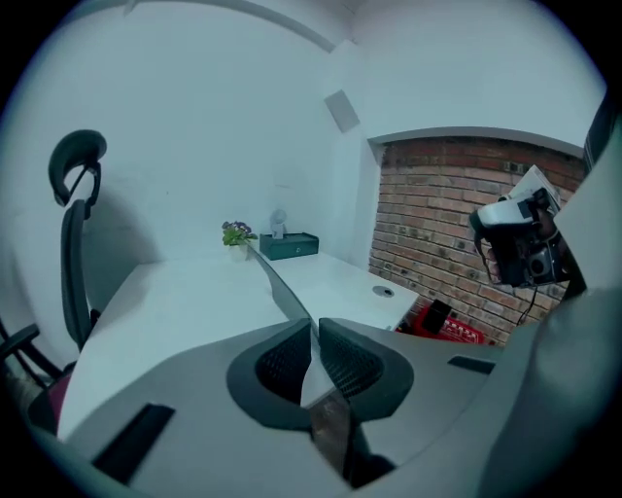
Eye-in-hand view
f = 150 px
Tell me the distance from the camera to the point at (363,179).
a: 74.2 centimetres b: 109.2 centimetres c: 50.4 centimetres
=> a
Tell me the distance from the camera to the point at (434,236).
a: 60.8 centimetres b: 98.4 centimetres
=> a
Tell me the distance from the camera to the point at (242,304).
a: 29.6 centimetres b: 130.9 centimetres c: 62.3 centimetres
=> a
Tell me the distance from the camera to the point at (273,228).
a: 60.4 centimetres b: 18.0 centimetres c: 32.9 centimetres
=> a
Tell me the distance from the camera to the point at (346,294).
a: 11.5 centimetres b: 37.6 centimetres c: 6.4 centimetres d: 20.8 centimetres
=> b
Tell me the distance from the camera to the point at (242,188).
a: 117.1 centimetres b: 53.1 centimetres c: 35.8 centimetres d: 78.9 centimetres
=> b
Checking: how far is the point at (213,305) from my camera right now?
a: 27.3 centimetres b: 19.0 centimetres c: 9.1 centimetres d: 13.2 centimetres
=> a
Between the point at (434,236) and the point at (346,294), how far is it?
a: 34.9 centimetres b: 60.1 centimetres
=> b
